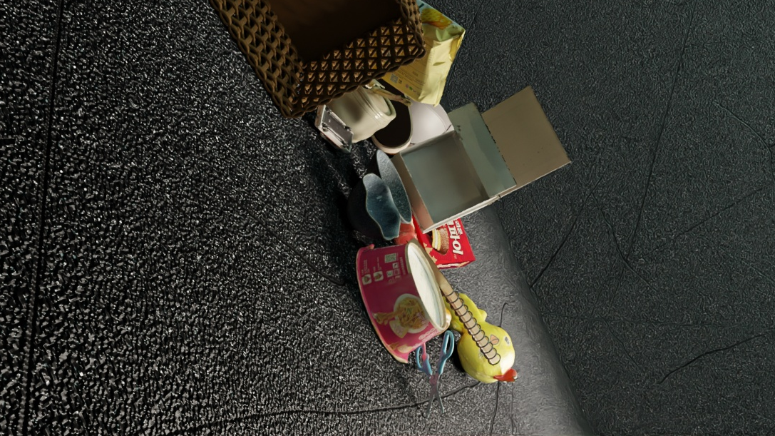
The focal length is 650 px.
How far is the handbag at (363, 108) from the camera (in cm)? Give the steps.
Opposite edges: (327, 140), (402, 95)
Physical size parallel to the image plane: about 16.2 cm
Size in pixels = sqrt((402 - 327)^2 + (140 - 95)^2) = 87 px
Distance = focal length * physical size / size in pixels = 650 * 16.2 / 87 = 121.0 cm
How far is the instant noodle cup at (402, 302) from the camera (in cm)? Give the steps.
Opposite edges: (364, 246), (407, 363)
Physical size parallel to the image plane: about 18.4 cm
Size in pixels = sqrt((407 - 364)^2 + (363 - 246)^2) = 125 px
Distance = focal length * physical size / size in pixels = 650 * 18.4 / 125 = 95.7 cm
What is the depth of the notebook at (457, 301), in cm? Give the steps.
Opposite edges: (410, 235), (497, 364)
Physical size parallel to the image plane: about 27.3 cm
Size in pixels = sqrt((497 - 410)^2 + (364 - 235)^2) = 156 px
Distance = focal length * physical size / size in pixels = 650 * 27.3 / 156 = 113.8 cm
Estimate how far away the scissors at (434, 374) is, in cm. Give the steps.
Opposite edges: (443, 333), (431, 409)
Physical size parallel to the image plane: about 11.3 cm
Size in pixels = sqrt((443 - 431)^2 + (409 - 333)^2) = 77 px
Distance = focal length * physical size / size in pixels = 650 * 11.3 / 77 = 95.4 cm
